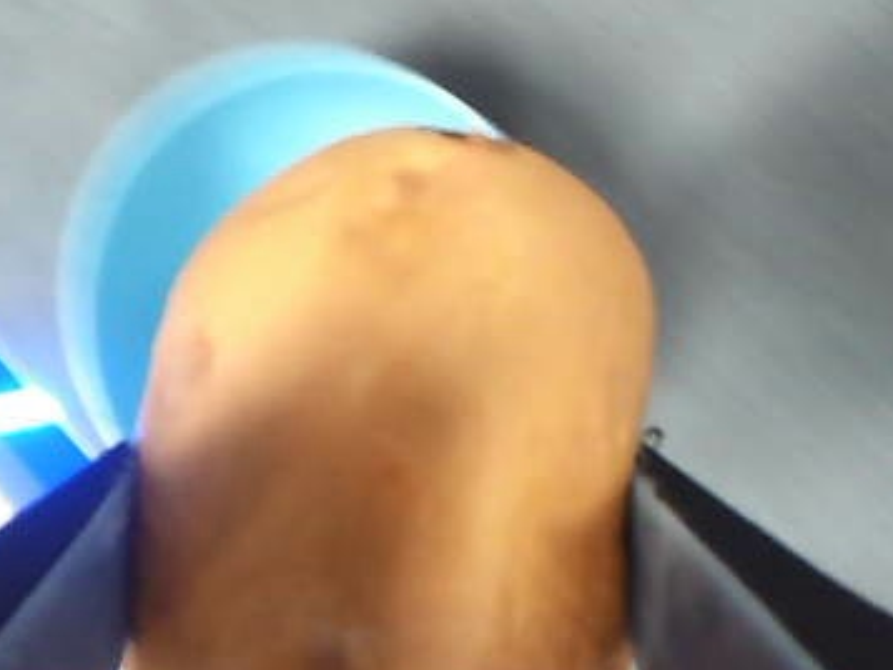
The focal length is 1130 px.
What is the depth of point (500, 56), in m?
0.311
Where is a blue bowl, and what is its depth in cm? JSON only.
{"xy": [252, 111], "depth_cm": 27.9}
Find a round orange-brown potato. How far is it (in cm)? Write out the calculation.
Position in the image: (407, 342)
Edges: (143, 474), (626, 509)
Span in the image = √((626 − 143)² + (509 − 474)²) = 484 px
Real span ≈ 5.1 cm
Depth = focal length × real span ÷ span in the image = 1130 × 5.1 ÷ 484 = 11.9 cm
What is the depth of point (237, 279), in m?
0.119
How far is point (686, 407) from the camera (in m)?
0.309
